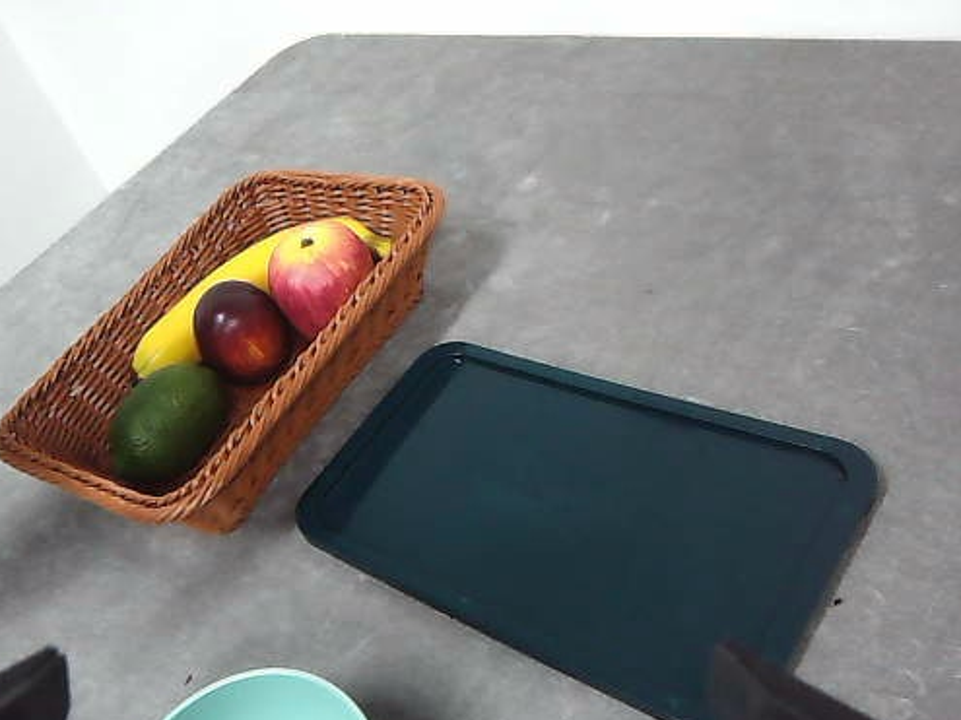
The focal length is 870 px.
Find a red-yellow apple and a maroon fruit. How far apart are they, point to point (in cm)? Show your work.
Red-yellow apple: at (317, 272), depth ~ 53.9 cm
Maroon fruit: at (241, 327), depth ~ 54.3 cm
Difference in the image plane ~ 5.8 cm
Depth difference = 54.3 - 53.9 = 0.4 cm
Distance = sqrt(difference in the image plane**2 + depth difference**2) = sqrt(5.8**2 + 0.4**2) = 5.8 cm
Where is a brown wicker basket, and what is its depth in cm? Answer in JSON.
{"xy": [65, 398], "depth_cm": 57.9}
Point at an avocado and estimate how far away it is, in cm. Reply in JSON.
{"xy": [164, 425], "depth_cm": 51.4}
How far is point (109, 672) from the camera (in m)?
0.48
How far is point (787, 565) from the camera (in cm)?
38.8
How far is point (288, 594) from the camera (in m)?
0.47
